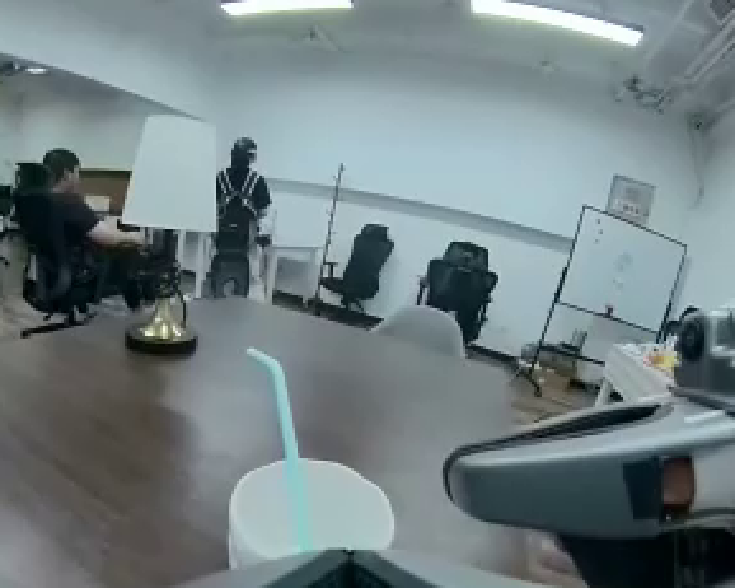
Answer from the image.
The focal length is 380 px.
Judging by eye, the spot at pixel (502,182) is 381 cm from the camera.
When the spot at pixel (334,484) and the spot at pixel (509,21) are compared by camera distance, the farther is the spot at pixel (509,21).
Going straight from the cup at (324,515) to the spot at pixel (502,182) covers 408 cm.
The direct distance between the spot at pixel (586,337) and the spot at pixel (504,411) works out to 352 cm.
